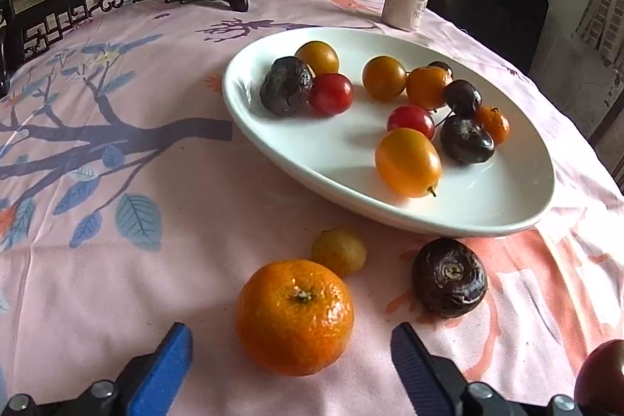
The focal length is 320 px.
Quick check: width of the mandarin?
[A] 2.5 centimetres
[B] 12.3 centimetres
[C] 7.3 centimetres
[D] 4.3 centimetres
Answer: [D] 4.3 centimetres
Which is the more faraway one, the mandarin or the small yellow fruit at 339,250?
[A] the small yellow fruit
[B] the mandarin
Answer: [A] the small yellow fruit
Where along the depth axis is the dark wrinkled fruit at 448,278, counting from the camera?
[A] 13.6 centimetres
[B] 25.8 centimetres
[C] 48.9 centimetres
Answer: [A] 13.6 centimetres
